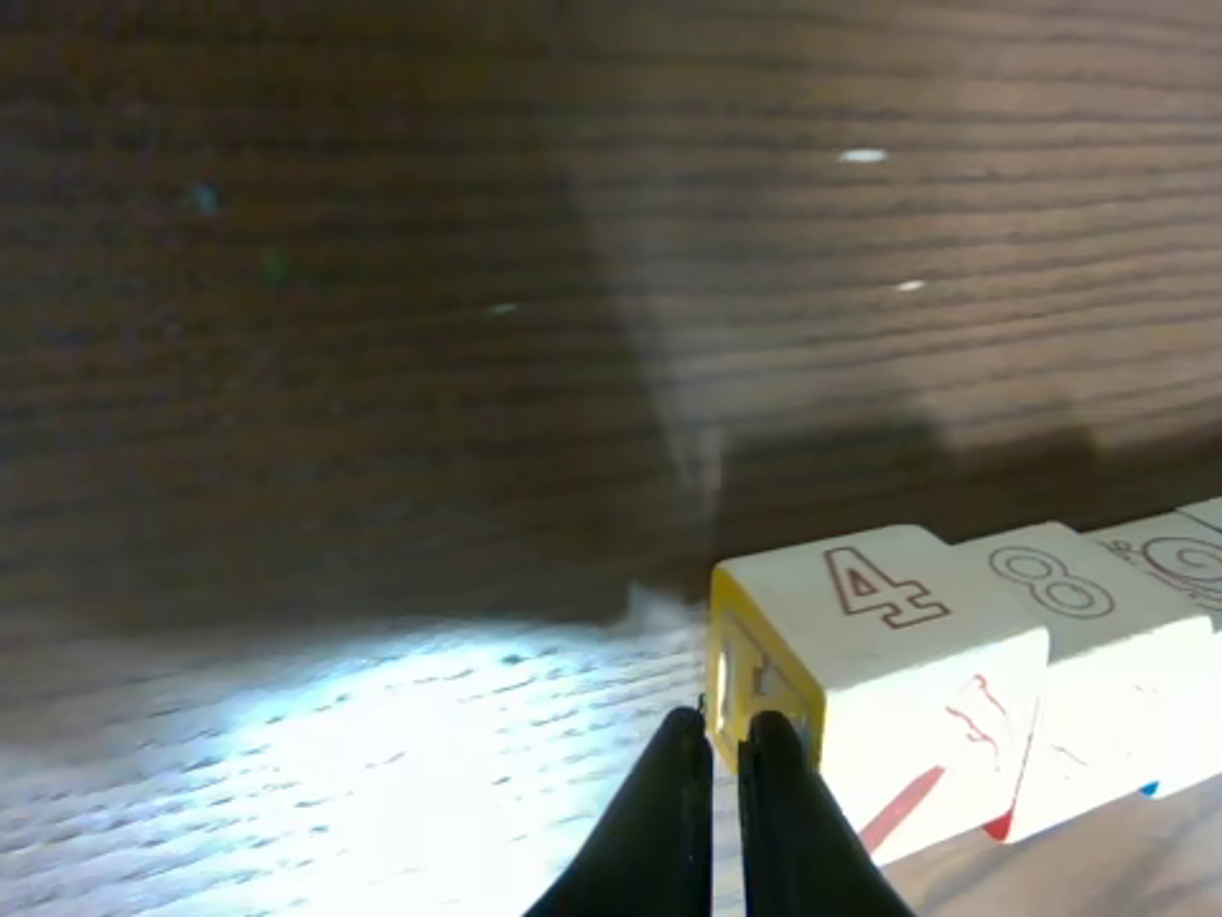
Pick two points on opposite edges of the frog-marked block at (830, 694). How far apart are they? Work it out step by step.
Real span ≈ 4.2 cm
Endpoints: (709, 694), (1037, 694)
Span in the image = 1037 - 709 = 328 px
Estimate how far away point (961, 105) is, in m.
0.10
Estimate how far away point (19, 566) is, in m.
0.07
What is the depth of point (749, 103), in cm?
8.9
